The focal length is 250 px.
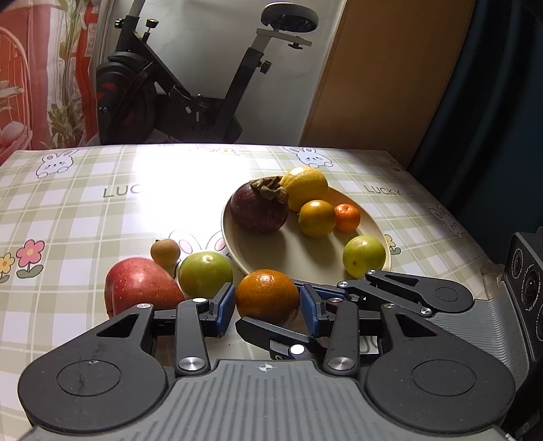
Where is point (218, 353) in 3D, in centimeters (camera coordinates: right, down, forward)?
(-3.8, 9.8, 18.2)

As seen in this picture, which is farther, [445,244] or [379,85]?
[379,85]

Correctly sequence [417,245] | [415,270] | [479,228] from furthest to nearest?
[479,228] > [417,245] > [415,270]

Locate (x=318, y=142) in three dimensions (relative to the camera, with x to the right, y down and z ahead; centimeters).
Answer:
(13.9, -23.1, 64.7)

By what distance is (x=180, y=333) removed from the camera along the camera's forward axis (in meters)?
0.08

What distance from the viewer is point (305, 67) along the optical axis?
1.07 m

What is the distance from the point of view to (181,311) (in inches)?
3.79

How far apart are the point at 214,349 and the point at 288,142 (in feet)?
4.37

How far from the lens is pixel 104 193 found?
0.909 ft

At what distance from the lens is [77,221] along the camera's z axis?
23.5 cm

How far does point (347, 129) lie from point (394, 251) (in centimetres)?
41.2

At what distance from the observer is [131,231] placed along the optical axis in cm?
24.6

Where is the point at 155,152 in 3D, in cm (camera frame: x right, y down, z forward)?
(-17.8, -12.3, 36.7)

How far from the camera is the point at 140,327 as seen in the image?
2.99 inches

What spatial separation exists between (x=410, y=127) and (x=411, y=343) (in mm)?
679

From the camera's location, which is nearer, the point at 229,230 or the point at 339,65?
the point at 229,230

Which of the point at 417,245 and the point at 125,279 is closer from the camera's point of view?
the point at 125,279

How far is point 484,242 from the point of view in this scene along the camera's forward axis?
16.24 inches

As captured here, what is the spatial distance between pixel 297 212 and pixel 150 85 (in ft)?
3.13

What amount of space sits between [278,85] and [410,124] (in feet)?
2.65

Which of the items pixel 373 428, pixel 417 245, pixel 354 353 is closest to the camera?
pixel 373 428

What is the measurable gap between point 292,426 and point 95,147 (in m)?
0.47

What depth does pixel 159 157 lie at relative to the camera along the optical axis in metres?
0.36
